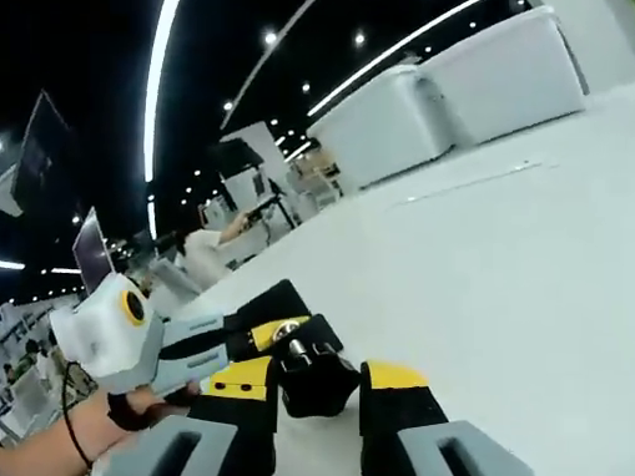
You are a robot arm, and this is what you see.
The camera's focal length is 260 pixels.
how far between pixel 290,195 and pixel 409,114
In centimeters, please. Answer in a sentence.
distance from pixel 290,195 to pixel 409,114 is roughly 303.8 cm
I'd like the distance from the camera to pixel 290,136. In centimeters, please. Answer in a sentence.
The z-distance from the camera to pixel 290,136 is 493.8 cm.
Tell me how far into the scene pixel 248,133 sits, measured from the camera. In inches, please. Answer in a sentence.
The depth of pixel 248,133 is 187.6 in.
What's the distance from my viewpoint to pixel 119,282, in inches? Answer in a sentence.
From the lens, pixel 119,282 is about 5.9 in away.
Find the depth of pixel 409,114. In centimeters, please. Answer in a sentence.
Pixel 409,114 appears at a camera distance of 61.4 cm.
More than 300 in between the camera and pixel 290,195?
No.
